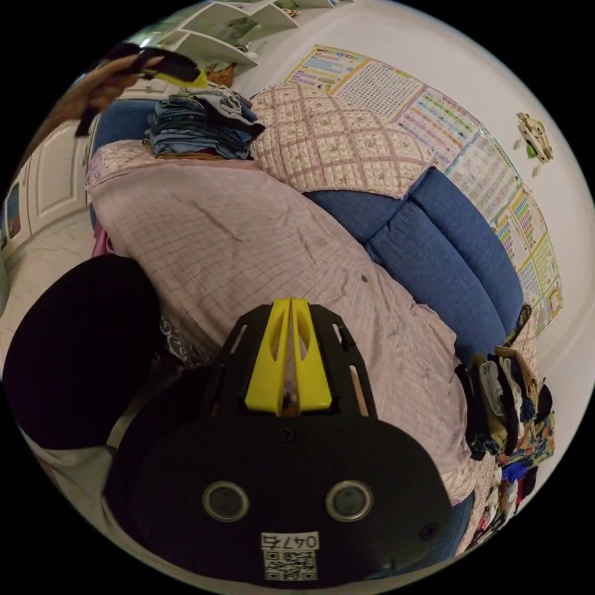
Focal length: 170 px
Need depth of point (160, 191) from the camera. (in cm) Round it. 23 cm
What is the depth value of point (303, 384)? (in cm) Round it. 7 cm
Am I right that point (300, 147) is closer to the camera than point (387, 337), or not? No
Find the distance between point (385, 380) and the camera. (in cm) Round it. 26 cm
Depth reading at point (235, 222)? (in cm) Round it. 29 cm
